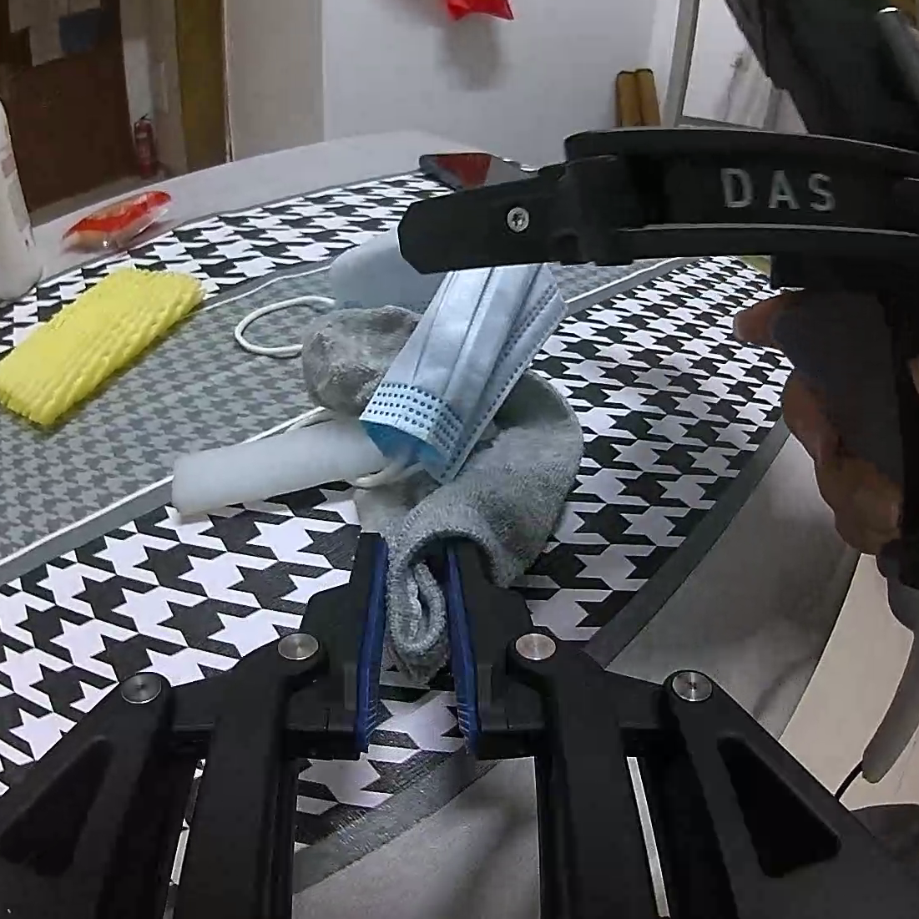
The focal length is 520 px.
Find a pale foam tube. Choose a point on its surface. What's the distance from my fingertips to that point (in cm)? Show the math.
Where the fingertips would meet: at (412, 548), depth ≈ 13.1 cm
Pale foam tube: at (269, 473), depth ≈ 16.0 cm
Forward = object depth − fingertip depth = 16.0 − 13.1 = 2.9 cm
Right of the fingertips ≈ -4.6 cm
Down from the fingertips ≈ -1.6 cm
Total distance = √(forward² + right² + down²) = √(2.9² + (-4.6)² + (-1.6)²) = 5.7 cm
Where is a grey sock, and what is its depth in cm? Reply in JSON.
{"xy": [494, 494], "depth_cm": 13.8}
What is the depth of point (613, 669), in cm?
12.1
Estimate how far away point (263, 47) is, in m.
1.285
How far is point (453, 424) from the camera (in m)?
0.132
